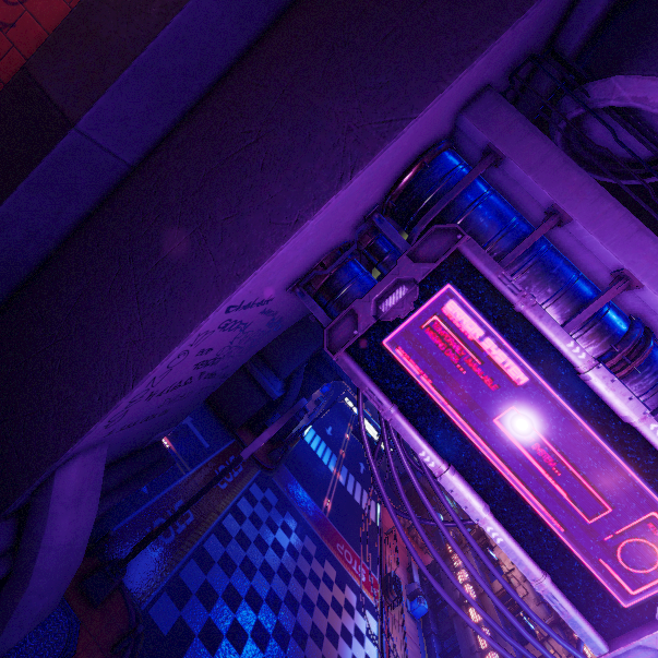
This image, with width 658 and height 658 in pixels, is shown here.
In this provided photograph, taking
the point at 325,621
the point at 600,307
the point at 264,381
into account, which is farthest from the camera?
the point at 264,381

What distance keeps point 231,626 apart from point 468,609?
16397 mm

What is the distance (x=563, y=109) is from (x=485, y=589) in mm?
9324

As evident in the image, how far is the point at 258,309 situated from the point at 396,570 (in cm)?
2942

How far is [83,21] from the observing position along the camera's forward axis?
451cm

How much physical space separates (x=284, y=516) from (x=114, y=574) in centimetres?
1224

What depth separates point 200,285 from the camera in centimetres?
549

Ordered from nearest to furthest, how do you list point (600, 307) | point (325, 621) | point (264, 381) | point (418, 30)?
point (418, 30) < point (600, 307) < point (325, 621) < point (264, 381)

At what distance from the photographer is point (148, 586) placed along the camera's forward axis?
12.1m

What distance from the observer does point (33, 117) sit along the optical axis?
181 inches

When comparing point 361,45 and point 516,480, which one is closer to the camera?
point 361,45

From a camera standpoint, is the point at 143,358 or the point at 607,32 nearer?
the point at 143,358

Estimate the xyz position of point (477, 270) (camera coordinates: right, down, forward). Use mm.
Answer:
(2416, -967, 5725)

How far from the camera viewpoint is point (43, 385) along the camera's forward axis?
19.2 feet

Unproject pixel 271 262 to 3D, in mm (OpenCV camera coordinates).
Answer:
(-912, -1049, 5440)

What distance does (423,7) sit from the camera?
507 centimetres

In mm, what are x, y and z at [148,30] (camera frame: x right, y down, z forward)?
(-2322, -3853, 4374)

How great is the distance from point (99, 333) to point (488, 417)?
6620 millimetres

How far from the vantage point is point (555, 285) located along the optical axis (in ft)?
20.1

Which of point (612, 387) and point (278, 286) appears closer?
point (612, 387)

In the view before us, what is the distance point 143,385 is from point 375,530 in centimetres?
3085

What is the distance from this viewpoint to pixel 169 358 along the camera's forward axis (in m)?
5.62

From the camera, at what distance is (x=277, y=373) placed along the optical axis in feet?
77.5
